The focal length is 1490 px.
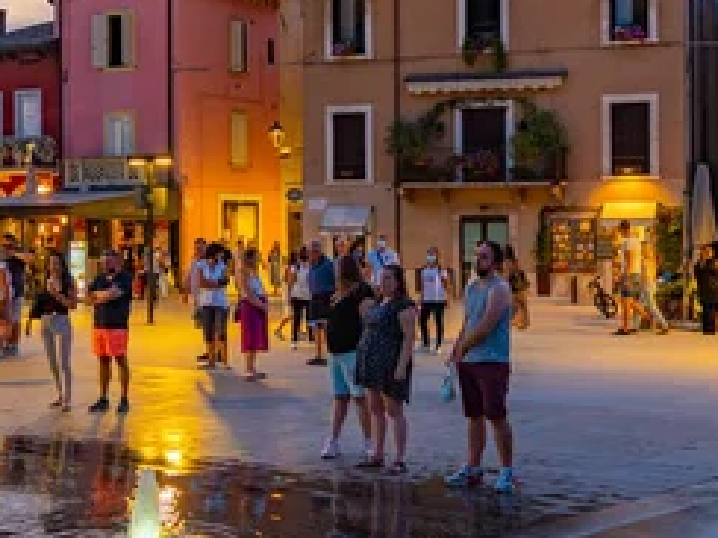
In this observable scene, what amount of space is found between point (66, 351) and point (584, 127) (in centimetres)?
2296

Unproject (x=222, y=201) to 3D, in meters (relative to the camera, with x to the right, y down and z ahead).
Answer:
(-4.06, -2.01, 43.99)

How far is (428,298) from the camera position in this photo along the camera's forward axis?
2112cm

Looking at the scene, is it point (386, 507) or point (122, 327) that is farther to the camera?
point (122, 327)

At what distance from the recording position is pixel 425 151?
3625cm

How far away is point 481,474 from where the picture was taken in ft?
34.9

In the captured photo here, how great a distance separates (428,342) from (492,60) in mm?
15745

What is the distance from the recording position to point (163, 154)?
42.2 metres

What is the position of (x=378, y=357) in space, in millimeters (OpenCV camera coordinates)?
(132, 636, 10869)

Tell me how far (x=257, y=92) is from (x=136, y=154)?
544 cm

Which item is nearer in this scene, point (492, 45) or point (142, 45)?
point (492, 45)

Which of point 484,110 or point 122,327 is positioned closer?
point 122,327

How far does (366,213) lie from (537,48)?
5.72 metres

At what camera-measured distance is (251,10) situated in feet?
152

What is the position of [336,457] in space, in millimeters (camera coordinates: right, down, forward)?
(-178, 1460, 11669)

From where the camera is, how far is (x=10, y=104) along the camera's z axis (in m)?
45.3

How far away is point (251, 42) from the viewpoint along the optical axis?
46115mm

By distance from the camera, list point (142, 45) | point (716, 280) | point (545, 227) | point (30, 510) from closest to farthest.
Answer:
1. point (30, 510)
2. point (716, 280)
3. point (545, 227)
4. point (142, 45)

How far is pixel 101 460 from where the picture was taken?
11.6 m

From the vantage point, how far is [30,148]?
43984 mm

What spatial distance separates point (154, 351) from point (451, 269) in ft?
53.4

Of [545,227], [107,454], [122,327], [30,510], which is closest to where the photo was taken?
[30,510]

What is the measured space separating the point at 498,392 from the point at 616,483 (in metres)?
1.27
